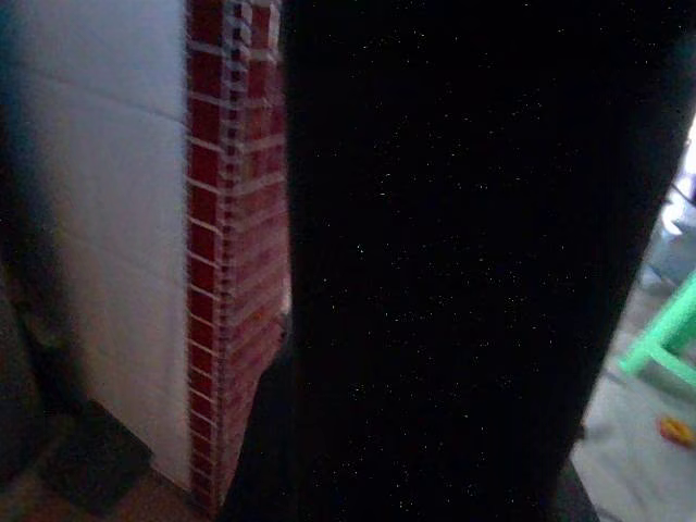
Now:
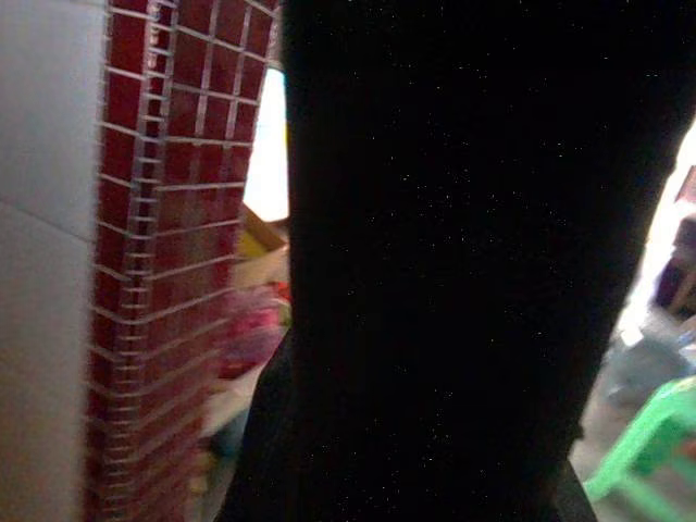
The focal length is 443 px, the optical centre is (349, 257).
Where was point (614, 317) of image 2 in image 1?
on the gripper
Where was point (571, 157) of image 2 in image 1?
on the gripper
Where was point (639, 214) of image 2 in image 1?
on the gripper
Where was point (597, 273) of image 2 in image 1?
on the gripper
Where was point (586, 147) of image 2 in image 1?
on the gripper
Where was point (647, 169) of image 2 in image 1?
on the gripper
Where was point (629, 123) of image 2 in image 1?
on the gripper
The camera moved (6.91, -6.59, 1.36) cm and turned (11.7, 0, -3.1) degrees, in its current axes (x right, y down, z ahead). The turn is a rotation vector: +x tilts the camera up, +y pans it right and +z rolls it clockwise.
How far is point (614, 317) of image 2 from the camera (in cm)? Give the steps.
Match in image 1: it moves with the camera, so can't triangulate
Depth by eye ~ 5.9 cm
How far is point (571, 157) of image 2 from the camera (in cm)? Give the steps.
Match in image 1: it moves with the camera, so can't triangulate
Depth by eye ~ 5.9 cm
